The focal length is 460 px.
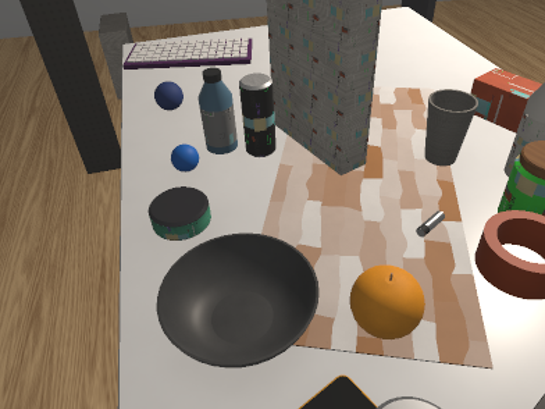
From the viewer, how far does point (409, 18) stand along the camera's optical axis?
124.2 cm

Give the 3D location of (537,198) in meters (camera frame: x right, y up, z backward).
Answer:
(0.335, 0.009, -0.568)

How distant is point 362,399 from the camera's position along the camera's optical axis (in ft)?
1.48

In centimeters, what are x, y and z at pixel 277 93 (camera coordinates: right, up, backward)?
(1.0, 19.6, -79.8)

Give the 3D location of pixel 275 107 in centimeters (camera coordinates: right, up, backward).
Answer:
(0.8, 17.7, -82.3)

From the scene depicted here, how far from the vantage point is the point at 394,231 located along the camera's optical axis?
63.0cm

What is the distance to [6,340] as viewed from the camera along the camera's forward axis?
1644 millimetres

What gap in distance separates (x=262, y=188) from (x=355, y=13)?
291mm

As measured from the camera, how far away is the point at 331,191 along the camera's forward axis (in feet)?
2.30

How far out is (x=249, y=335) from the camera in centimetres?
51.5

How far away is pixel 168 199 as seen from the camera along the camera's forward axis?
2.150ft

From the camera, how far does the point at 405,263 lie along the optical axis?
0.59m

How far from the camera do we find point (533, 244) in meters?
0.59
